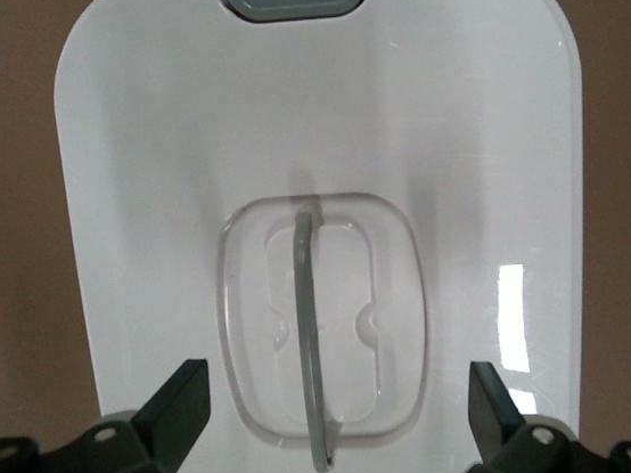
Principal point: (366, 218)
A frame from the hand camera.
Q1. Locate the handle in 3D relative to the camera. Output x, y, z in cm, where the axes are x right, y down, z forward.
A1. (-2.5, 0.0, 19.1)

